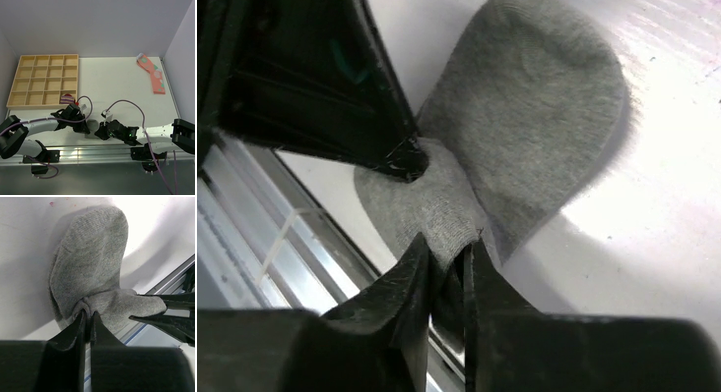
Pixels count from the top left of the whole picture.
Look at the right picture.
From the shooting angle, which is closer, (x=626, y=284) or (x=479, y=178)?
(x=626, y=284)

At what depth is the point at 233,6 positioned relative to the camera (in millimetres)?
107

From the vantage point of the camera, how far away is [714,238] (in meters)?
0.137

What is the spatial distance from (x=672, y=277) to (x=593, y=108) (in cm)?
7.1

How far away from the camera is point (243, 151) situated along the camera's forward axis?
26.4cm

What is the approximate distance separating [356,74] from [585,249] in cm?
11.2

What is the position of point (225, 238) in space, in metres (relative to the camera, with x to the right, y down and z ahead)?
(-0.162, 0.029, 0.268)

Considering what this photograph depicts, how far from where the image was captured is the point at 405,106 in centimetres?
15.3

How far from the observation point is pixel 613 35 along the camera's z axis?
0.156 m

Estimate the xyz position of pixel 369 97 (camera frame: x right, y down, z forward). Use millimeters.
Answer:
(-33, -36, 143)

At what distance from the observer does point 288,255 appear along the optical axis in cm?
23.8

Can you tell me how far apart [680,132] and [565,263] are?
0.068m

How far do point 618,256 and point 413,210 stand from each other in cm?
8.4

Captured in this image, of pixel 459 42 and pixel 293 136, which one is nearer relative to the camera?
pixel 293 136

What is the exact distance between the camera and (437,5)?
0.197 m

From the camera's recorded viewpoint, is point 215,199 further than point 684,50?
Yes

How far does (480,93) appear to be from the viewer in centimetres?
17.5
